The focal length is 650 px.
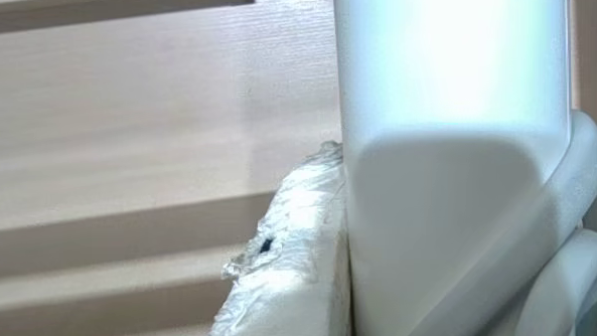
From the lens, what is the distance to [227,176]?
0.56 m

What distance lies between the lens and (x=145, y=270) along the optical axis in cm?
45.1

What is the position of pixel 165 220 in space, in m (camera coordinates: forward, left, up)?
(0.536, 0.101, -0.042)

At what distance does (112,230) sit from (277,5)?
21.8 cm

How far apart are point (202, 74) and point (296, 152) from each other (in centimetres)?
9.5

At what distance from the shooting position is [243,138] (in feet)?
1.81

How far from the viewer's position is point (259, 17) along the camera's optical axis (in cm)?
53.2

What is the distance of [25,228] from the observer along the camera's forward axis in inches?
22.61

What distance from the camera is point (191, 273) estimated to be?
1.437 feet

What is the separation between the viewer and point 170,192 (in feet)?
1.85

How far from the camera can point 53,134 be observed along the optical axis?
56.0 cm

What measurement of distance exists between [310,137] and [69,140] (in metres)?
0.19

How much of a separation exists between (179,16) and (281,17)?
78 mm

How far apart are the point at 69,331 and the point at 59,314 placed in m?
0.03

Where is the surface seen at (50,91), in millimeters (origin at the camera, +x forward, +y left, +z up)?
(553, 189, 59)

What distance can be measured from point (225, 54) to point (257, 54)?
2.5 centimetres

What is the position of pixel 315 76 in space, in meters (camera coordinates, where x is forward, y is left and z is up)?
(0.538, -0.016, 0.074)

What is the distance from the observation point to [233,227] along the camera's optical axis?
493 mm
